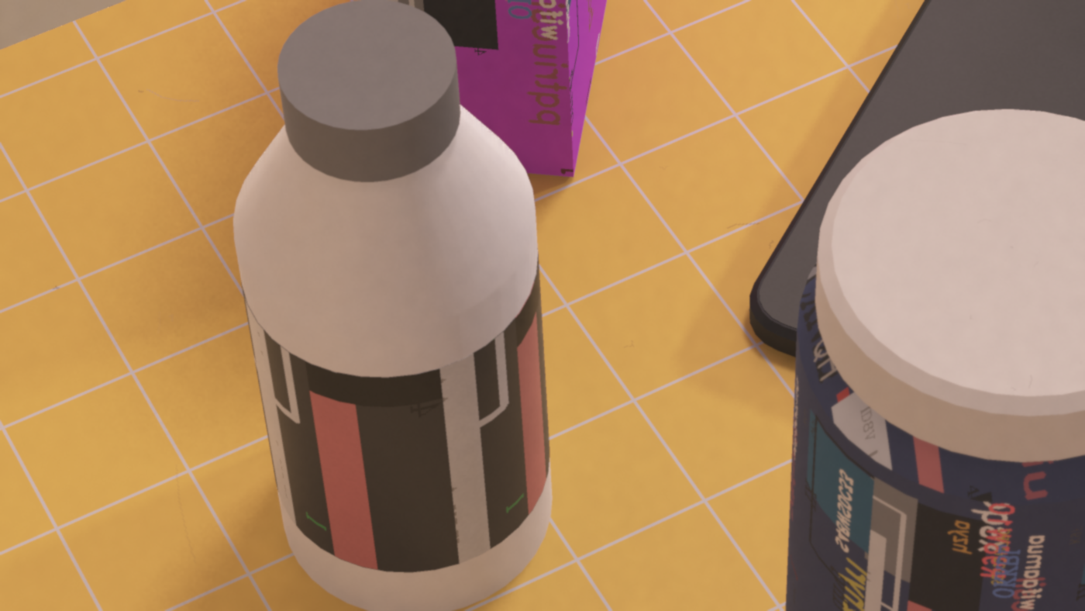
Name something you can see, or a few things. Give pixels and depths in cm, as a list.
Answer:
- bottle (395, 319): 54.1 cm

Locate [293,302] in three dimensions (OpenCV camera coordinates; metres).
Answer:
(-0.043, 0.000, 0.545)

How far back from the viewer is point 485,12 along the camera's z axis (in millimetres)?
643

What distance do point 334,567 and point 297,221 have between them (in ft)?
0.300

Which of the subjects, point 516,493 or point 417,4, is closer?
point 516,493

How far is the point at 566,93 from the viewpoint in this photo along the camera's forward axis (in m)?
0.658

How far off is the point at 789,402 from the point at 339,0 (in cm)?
15.1

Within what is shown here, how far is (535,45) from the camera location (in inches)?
25.52

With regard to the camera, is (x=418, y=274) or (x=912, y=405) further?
(x=418, y=274)

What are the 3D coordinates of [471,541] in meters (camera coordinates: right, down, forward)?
(-0.013, 0.044, 0.595)

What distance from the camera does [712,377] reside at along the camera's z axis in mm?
644

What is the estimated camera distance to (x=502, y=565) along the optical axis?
60.8 cm

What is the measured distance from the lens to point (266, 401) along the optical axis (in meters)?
0.582

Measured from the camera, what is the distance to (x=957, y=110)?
677 mm

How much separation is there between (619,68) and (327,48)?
0.176 m

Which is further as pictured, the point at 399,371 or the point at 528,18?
the point at 528,18

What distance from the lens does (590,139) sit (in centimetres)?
68.6

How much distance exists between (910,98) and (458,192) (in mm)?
170
